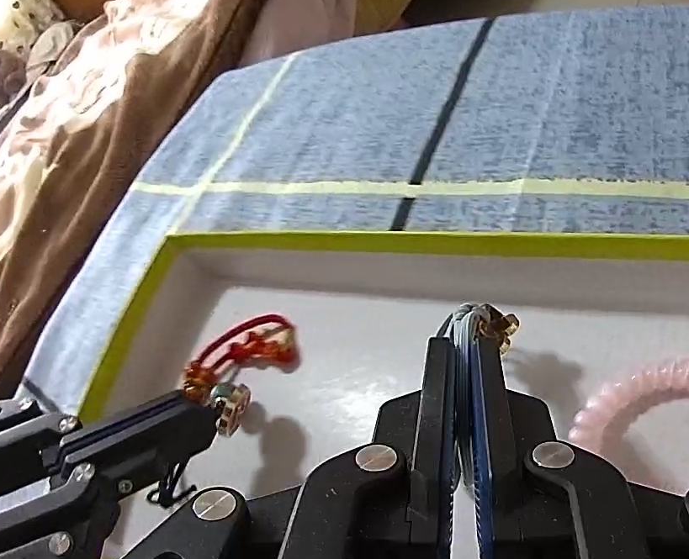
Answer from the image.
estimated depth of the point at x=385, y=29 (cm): 89
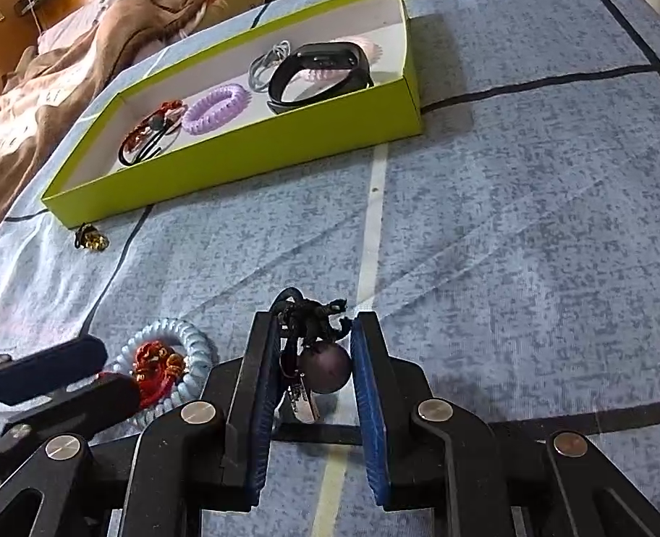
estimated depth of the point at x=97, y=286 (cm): 24
